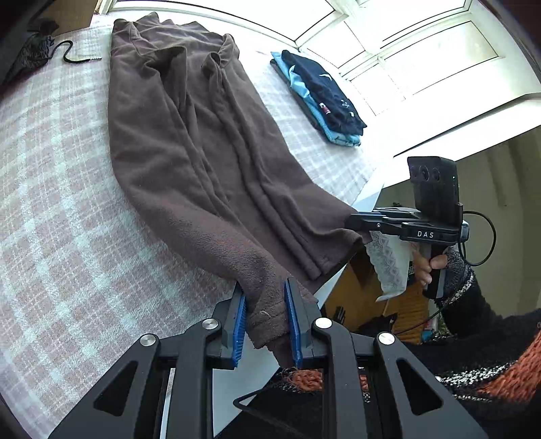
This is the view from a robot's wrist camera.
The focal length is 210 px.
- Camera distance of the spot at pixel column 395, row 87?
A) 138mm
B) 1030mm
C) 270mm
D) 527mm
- B
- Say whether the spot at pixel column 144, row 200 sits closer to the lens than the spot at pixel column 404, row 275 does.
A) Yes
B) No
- A
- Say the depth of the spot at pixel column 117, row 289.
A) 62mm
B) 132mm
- B
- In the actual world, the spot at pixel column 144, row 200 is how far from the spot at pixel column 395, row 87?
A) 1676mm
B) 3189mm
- A
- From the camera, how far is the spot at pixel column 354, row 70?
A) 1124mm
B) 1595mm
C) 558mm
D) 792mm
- A
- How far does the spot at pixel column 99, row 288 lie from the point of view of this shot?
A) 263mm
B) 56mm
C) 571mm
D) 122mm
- D
